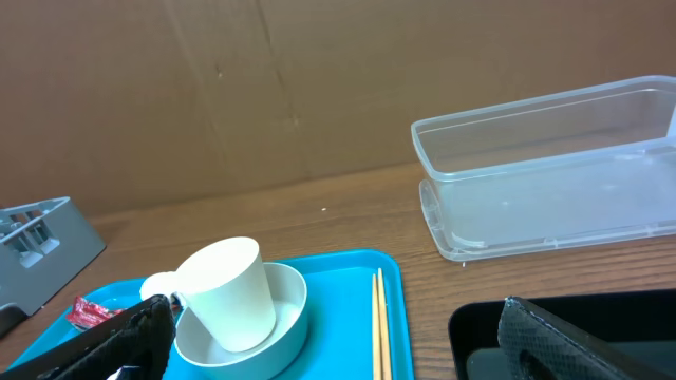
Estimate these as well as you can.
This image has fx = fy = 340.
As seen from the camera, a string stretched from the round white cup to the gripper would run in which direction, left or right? right
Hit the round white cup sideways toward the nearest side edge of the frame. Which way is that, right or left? left
